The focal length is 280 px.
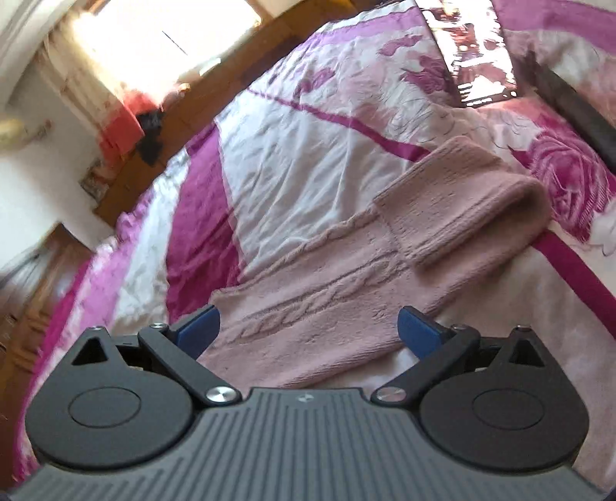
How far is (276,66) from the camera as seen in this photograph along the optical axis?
1179 mm

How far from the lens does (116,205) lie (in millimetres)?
2185

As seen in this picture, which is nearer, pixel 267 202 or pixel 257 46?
pixel 267 202

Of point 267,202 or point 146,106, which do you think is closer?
point 267,202

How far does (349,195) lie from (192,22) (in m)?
2.793

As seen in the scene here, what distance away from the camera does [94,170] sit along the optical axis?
215.7cm

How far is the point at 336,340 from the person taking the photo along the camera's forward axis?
17.7 cm

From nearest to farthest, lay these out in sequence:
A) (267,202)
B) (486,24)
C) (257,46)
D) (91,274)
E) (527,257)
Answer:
1. (527,257)
2. (486,24)
3. (267,202)
4. (91,274)
5. (257,46)

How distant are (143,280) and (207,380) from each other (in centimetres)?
61.6

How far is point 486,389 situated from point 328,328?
0.142 meters

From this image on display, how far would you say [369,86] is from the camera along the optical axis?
33.2 cm

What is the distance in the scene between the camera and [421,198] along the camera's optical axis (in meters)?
0.193

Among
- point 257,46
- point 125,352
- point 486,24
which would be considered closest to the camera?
point 125,352

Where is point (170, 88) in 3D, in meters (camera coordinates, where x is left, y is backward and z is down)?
(1.232, -2.132, -1.383)

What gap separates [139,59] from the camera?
1906 mm

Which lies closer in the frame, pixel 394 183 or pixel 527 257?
pixel 527 257

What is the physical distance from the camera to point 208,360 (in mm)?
249

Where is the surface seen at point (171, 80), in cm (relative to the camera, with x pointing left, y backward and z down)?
(122.3, -210.1, -145.0)

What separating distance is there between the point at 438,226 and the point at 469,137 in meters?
0.094

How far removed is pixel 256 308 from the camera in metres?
0.253

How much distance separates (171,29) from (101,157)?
53.96 inches

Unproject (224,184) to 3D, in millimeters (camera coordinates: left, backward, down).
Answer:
(157, -529, -109)

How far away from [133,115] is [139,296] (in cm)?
212.2
